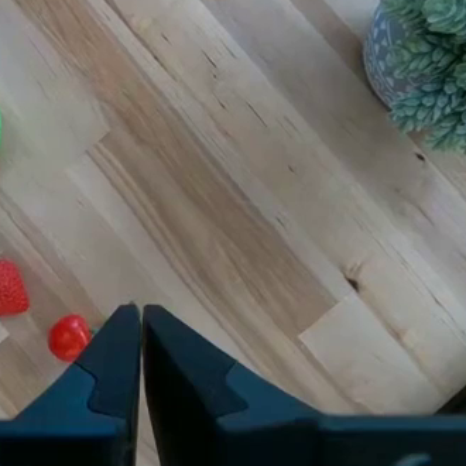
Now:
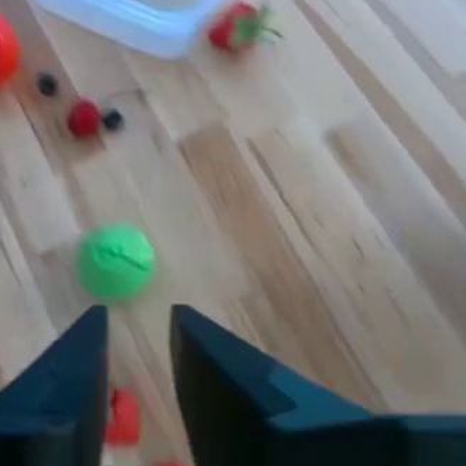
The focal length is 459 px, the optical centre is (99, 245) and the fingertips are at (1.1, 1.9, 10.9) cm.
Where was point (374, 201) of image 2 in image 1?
[218, 6]
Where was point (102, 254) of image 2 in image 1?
out of view
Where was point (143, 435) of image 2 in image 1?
[32, 299]
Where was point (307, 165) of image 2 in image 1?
out of view
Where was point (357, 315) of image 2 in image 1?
[220, 131]
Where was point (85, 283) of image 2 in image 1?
out of view
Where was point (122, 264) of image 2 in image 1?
out of view
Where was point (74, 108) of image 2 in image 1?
out of view
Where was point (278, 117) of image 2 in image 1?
out of view
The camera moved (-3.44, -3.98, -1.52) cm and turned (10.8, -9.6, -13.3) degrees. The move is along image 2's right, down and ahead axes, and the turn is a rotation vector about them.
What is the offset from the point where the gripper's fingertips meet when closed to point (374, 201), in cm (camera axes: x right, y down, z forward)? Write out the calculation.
Same point in image 1: (218, 6)
Lens distortion: small
Corrected for the turn = (218, 6) rotated by (-10.8, 9.6, 13.3) degrees = (335, 136)
Disparity in y = 136 − 201 = -65 px
Pixels from centre = 136 − 245 = -109 px
Depth = (focal length × move down − pixels from centre × move ahead) ÷ disparity = (459 × (-3.98) − (-109) × (-1.52)) ÷ (-65) = (-1826.82 − 165.68) ÷ (-65) = -1992.5 ÷ (-65) = 30.7 cm
Right of the camera ≈ 18.6 cm
Down from the camera ≈ -3.0 cm
Offset = (right, down, depth) − fingertips = (18.6, -3.0, 30.7) − (1.1, 1.9, 10.9) = (17.5, -4.9, 19.8) cm
Between the fingers? no
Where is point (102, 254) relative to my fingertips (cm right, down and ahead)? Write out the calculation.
Same point in image 1: out of view, so can't triangulate
Estimated depth ≈ 25.8 cm
Right of the camera = (x − centre x) × depth ÷ focal length = (102 − 99) × 25.8 ÷ 459 = 0.2 cm
Down from the camera = (y − centre y) × depth ÷ focal length = (254 − 245) × 25.8 ÷ 459 = 0.5 cm
Offset = (right, down, depth) − fingertips = (0.2, 0.5, 25.8) − (1.1, 1.9, 10.9) = (-0.9, -1.4, 14.9) cm
Between the fingers? no
